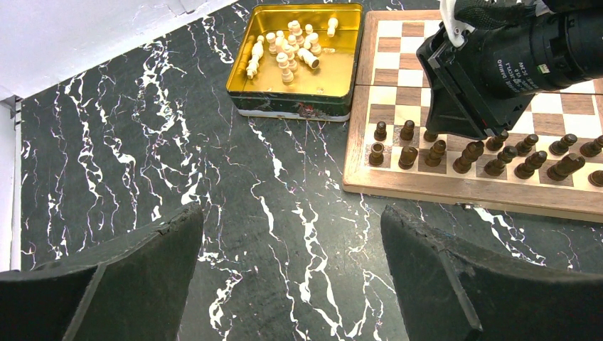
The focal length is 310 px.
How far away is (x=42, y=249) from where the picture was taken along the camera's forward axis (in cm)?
42.7

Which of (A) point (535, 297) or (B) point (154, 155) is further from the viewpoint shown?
(B) point (154, 155)

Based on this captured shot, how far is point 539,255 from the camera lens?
31.6cm

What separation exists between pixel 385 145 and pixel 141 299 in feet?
1.076

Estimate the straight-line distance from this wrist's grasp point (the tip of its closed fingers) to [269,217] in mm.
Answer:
242

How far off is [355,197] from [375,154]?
0.065 m

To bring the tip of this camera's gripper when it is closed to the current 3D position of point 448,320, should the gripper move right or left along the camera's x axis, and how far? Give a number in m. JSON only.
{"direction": "right", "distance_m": 0.044}

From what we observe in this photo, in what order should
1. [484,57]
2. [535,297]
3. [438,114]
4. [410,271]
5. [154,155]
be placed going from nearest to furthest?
[535,297]
[410,271]
[484,57]
[438,114]
[154,155]

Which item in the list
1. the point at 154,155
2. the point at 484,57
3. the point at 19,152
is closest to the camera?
the point at 484,57

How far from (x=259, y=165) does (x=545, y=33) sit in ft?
1.041

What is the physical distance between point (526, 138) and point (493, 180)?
5.3 cm

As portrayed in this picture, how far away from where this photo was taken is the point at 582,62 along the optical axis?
0.179 meters

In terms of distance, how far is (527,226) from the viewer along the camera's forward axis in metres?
0.329

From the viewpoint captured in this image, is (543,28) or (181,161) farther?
(181,161)

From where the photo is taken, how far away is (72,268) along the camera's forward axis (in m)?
0.070

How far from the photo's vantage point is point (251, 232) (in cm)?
38.3

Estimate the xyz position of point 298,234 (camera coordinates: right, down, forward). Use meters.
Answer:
(0.003, 0.073, 0.371)

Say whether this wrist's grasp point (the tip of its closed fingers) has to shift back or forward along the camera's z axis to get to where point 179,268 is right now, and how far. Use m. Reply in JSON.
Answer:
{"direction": "back", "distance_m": 0.031}

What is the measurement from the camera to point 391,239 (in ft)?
0.433

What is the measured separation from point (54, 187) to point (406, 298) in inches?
21.41

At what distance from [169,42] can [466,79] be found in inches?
20.11

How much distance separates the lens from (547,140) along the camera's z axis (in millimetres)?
337

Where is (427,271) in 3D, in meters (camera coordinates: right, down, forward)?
(0.042, 0.031, 0.097)

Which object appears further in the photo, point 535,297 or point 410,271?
point 410,271

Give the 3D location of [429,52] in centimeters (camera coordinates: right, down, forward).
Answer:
(10.4, -9.5, 23.8)

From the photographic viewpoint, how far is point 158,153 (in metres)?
0.458

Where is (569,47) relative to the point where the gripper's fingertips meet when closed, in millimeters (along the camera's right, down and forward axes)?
(164, -92, 30)
